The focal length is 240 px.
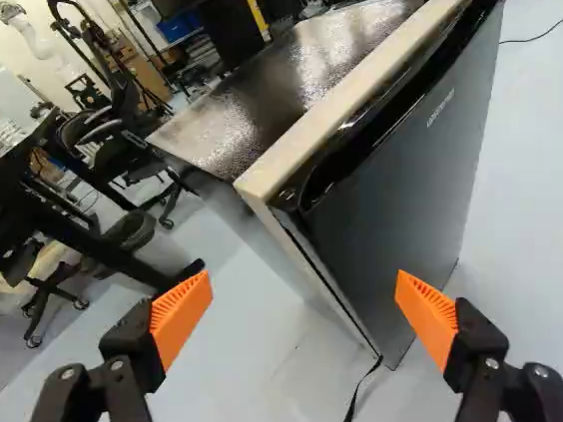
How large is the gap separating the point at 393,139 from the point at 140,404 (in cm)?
25.6

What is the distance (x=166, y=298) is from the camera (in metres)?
0.149

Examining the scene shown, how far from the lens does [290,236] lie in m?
0.234

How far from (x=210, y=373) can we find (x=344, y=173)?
3.488 feet

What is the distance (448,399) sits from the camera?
1.895 ft

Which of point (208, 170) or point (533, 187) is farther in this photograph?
point (533, 187)

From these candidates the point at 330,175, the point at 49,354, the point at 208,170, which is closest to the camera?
the point at 330,175

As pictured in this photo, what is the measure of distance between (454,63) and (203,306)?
14.00 inches

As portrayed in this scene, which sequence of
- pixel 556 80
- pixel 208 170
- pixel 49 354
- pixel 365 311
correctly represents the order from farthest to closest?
pixel 49 354, pixel 556 80, pixel 365 311, pixel 208 170

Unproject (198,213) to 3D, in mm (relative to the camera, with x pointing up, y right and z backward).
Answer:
(-25, -583, -1752)

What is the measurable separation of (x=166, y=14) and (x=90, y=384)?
4334 millimetres

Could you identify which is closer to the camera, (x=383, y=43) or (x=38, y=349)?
(x=383, y=43)

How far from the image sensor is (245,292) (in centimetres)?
112.3

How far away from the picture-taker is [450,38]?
10.47 inches

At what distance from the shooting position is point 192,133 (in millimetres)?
378

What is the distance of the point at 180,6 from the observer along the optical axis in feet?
10.546

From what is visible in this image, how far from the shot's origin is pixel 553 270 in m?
0.645

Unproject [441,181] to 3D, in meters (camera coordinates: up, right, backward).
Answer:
(0.049, 0.262, -0.366)

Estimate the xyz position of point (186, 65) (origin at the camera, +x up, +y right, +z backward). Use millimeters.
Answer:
(2463, -1596, -4313)

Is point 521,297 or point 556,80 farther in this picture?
point 556,80

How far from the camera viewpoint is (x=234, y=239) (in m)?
1.402

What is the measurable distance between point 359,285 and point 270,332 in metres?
0.773

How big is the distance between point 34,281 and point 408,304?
221.9cm
